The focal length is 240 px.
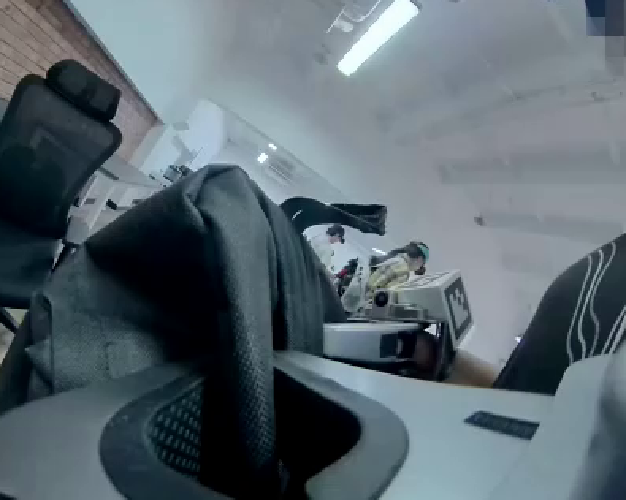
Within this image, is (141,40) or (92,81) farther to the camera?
(141,40)

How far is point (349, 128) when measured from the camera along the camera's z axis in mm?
3288

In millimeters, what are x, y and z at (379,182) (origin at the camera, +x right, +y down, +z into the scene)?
(1026, -995, 3630)

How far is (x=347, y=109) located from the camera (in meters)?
3.206

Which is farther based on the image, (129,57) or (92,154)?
(129,57)

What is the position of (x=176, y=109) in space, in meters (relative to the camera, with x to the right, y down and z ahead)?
(-1.695, -1.883, 2.482)

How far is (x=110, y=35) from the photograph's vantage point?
807 millimetres

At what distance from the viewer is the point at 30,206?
1.638ft

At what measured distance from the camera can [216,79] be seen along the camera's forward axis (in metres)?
2.682

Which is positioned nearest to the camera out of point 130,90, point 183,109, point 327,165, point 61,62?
point 61,62

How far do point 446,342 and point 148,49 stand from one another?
245.3 cm

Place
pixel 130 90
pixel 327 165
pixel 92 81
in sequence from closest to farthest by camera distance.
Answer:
pixel 92 81
pixel 130 90
pixel 327 165

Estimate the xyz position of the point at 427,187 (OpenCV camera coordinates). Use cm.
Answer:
(184.6, -95.8, 379.1)

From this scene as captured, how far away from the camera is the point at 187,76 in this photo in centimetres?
218.2

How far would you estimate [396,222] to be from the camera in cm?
387.3

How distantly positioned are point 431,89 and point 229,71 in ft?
8.492

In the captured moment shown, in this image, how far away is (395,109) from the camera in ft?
9.846

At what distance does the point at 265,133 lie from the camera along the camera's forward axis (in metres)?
3.048

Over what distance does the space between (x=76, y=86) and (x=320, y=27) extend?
7.876 feet

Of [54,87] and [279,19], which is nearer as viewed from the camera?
[54,87]

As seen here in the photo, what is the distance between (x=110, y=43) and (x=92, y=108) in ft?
2.984

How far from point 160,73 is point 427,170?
3860mm

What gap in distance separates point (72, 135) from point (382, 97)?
3352mm
